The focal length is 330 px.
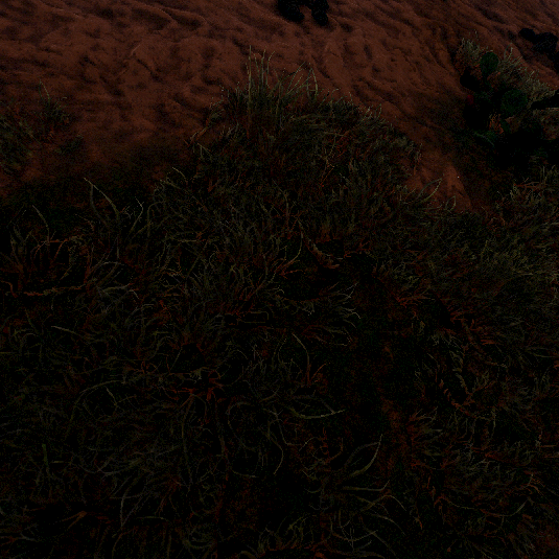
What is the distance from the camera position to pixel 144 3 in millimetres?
2134

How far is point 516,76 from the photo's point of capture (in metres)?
3.16

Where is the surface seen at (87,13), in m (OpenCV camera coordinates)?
(-1.10, -1.54, 1.92)

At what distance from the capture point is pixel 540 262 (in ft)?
5.52

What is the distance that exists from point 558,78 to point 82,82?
15.8 feet

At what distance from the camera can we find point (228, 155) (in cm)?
163

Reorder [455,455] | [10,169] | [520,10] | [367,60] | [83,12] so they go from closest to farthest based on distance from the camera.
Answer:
[455,455] → [10,169] → [83,12] → [367,60] → [520,10]

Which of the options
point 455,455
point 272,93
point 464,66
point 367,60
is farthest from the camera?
point 464,66

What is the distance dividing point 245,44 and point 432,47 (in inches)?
78.8

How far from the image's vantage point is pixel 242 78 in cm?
200

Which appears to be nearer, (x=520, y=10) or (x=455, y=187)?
(x=455, y=187)

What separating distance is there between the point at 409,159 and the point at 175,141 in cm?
138

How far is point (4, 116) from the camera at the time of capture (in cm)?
138

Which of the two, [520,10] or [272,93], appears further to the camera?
[520,10]

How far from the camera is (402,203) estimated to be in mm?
1656

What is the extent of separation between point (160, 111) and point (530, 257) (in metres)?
2.06

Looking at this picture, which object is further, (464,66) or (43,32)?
(464,66)

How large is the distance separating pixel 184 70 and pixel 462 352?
2060 mm

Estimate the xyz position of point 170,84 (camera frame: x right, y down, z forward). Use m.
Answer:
(-0.59, -1.07, 1.83)

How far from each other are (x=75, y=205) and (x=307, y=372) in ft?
3.56

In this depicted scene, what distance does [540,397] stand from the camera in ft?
4.53

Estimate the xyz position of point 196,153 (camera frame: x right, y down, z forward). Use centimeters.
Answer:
(-39, -61, 160)

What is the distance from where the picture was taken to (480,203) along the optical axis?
2061 millimetres
